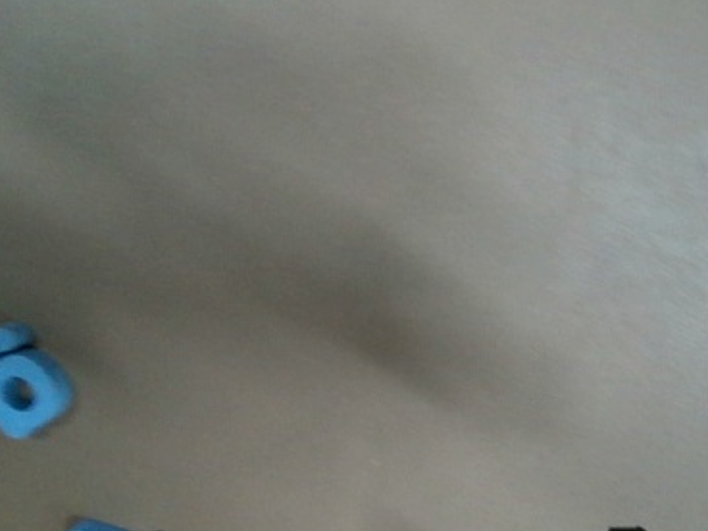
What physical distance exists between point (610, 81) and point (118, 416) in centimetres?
18.3

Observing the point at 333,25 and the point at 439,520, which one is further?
the point at 439,520

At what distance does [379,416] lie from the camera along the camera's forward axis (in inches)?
9.23

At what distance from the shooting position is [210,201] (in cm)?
22.9

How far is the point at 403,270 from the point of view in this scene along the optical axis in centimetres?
22.5

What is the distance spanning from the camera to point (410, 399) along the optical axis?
23.2cm

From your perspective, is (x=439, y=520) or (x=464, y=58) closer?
(x=464, y=58)

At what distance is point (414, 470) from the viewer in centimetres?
23.6

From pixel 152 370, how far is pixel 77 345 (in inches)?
0.96

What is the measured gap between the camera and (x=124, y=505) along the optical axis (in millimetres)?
251

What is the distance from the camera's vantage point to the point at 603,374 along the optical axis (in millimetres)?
223

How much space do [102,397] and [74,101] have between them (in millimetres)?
91

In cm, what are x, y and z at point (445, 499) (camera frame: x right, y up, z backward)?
(3.0, -7.5, -23.6)

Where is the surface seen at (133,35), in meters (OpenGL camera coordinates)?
(-0.063, 0.067, -0.224)

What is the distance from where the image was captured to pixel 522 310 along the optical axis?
0.732 ft

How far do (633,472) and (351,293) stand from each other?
0.348 feet

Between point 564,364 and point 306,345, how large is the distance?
0.08 m

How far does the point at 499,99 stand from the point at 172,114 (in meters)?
0.10

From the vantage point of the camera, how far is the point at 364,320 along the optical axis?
23.0cm

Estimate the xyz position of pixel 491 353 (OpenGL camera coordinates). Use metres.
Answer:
(0.043, -0.027, -0.226)

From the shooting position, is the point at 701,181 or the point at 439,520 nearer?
the point at 701,181
